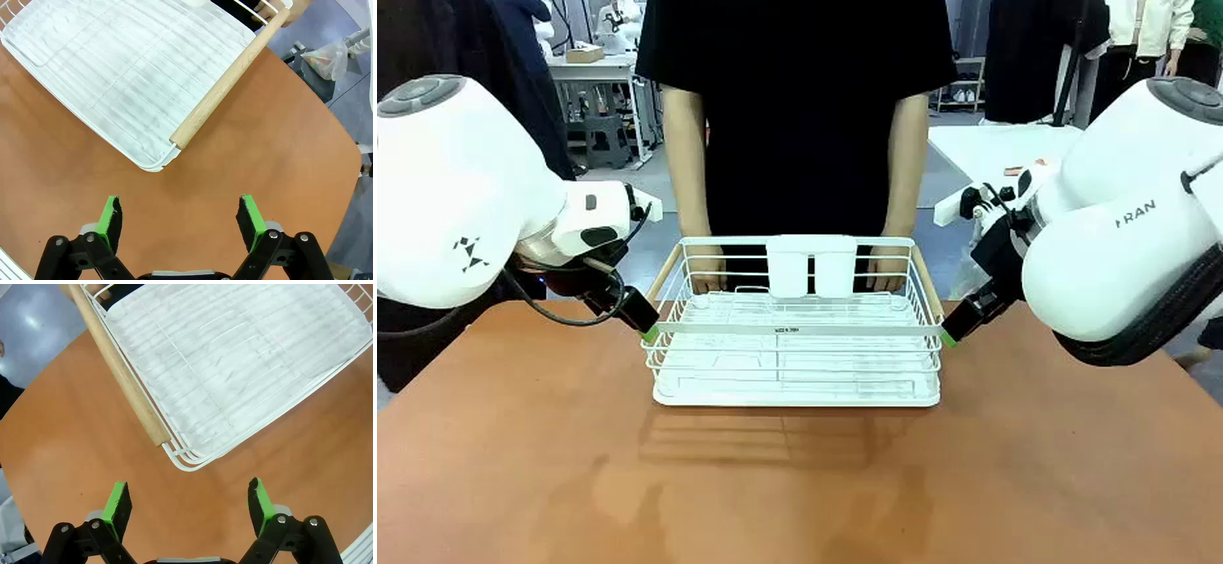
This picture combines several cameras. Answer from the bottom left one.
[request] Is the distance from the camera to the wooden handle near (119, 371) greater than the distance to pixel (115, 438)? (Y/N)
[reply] N
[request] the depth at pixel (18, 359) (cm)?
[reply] Roughly 123.8 cm.
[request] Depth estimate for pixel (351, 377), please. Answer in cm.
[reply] 27.2 cm or so.
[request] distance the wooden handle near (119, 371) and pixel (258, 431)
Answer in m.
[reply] It's about 0.202 m.
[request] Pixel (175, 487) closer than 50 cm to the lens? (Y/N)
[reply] Y
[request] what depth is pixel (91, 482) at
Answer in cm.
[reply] The depth is 30.9 cm.
